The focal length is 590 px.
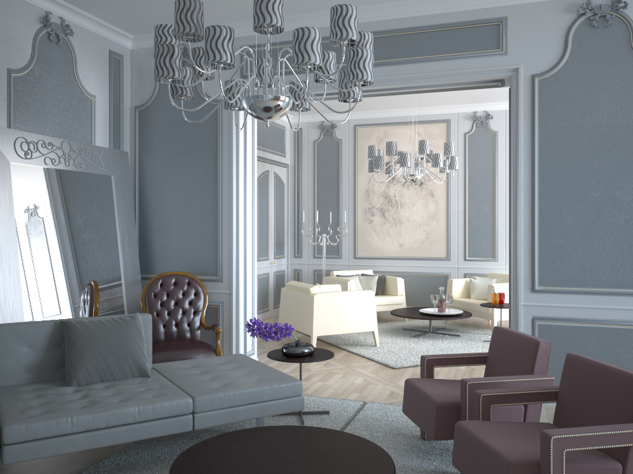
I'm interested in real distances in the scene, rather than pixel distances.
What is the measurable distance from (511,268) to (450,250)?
3.71m

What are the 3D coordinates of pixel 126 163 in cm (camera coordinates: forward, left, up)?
(473, 154, 60)

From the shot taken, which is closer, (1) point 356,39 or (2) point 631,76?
(1) point 356,39

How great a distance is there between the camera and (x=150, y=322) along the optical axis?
132 inches

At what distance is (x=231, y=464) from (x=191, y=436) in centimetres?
104

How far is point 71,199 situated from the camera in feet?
13.5

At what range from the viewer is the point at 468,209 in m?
7.54

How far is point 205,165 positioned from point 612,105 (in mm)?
2935

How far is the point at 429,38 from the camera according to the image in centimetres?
407

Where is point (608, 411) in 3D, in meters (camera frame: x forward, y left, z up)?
(2.24, -1.11, -0.66)

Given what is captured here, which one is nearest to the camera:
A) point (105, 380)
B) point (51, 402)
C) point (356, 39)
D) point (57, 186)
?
point (356, 39)

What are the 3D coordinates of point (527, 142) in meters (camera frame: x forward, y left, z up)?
(3.87, -1.40, 0.63)

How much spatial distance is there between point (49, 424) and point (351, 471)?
1.26 m

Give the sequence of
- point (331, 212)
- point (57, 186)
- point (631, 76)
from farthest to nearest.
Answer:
1. point (331, 212)
2. point (57, 186)
3. point (631, 76)

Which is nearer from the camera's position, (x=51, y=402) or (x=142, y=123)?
(x=51, y=402)

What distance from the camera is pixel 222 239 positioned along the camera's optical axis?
4.61 m

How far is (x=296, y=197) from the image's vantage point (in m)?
8.29

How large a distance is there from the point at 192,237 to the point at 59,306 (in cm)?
117

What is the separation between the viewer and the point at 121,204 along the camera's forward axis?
4.62 metres

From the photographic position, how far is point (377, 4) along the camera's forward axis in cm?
409

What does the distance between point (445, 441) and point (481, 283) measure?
13.1 ft

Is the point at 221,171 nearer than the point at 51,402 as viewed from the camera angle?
No

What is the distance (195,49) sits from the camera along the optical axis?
287cm
